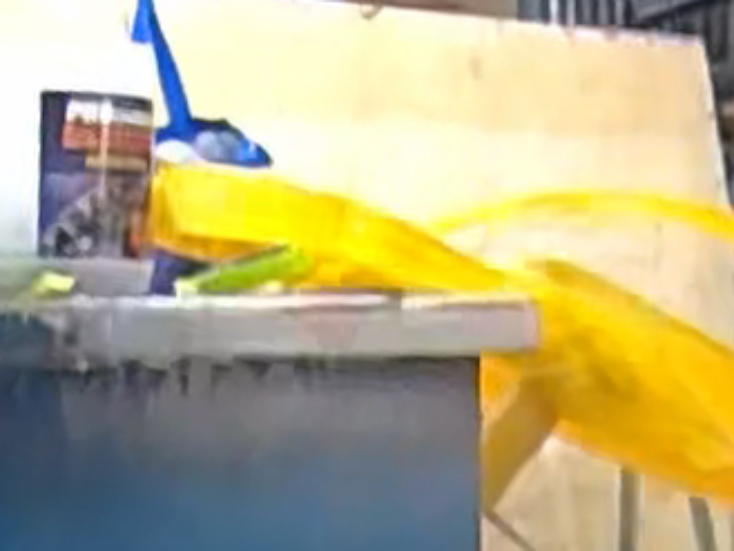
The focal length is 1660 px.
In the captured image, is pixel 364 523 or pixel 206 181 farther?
pixel 206 181

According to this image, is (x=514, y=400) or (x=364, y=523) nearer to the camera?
(x=364, y=523)

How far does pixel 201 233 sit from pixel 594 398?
1.101ft

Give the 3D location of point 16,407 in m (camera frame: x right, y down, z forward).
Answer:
(-0.197, 0.074, 0.932)

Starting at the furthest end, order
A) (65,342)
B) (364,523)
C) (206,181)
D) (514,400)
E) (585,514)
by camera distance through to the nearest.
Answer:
(585,514), (514,400), (206,181), (364,523), (65,342)

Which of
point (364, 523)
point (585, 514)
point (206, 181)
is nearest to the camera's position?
point (364, 523)

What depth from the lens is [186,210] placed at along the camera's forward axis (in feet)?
3.764

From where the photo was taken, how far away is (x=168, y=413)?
980 mm

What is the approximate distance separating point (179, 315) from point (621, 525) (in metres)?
1.679

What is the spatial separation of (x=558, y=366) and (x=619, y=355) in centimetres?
5.4

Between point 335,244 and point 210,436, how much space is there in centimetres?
19.2

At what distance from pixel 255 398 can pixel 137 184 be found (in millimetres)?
212

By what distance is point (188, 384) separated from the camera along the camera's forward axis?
98.2cm

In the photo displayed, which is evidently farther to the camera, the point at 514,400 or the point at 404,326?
the point at 514,400

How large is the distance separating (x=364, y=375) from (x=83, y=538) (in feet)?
0.675

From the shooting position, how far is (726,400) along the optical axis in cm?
124.0

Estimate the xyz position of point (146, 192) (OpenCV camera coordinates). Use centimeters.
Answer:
(-15.3, -5.7, 114.6)

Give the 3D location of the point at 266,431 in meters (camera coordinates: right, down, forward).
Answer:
(-0.061, 0.095, 1.017)

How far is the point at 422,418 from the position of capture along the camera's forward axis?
106.5cm

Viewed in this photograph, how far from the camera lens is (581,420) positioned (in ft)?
4.350

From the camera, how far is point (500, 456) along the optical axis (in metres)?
1.304

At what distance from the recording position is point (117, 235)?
115.3 centimetres

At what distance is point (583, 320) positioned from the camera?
121.7 cm
